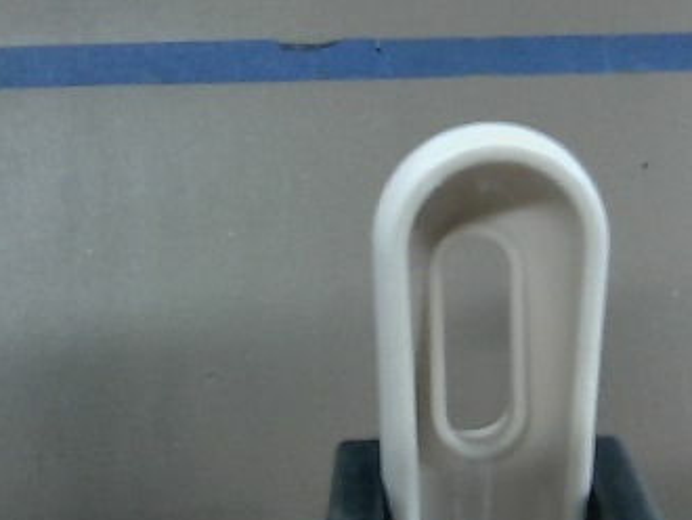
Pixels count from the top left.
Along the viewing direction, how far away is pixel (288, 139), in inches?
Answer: 9.2in
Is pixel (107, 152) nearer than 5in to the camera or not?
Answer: No
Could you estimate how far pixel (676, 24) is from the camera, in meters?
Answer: 0.240m
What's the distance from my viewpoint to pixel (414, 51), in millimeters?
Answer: 237mm
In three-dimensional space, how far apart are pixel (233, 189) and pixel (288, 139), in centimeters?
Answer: 1.8cm
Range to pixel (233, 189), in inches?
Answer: 9.2in
